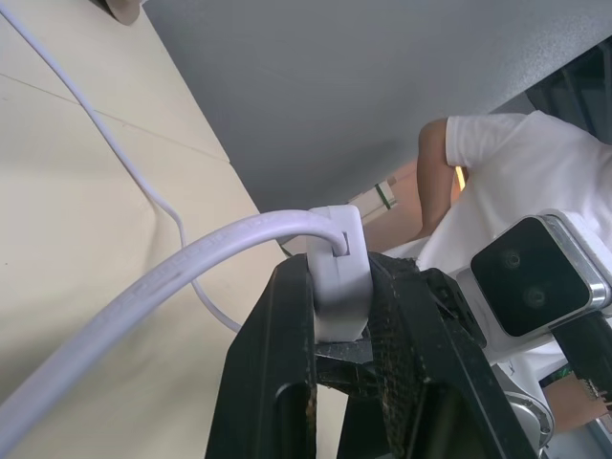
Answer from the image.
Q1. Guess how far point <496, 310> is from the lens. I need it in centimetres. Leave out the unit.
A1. 16.2

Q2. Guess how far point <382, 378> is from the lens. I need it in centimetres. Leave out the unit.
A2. 7.6

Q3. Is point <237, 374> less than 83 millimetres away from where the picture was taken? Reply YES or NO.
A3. YES.

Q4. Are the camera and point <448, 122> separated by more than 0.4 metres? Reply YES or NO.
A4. YES.

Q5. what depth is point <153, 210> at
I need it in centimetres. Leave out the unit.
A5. 30.0

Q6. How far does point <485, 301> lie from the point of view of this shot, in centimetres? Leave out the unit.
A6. 16.7

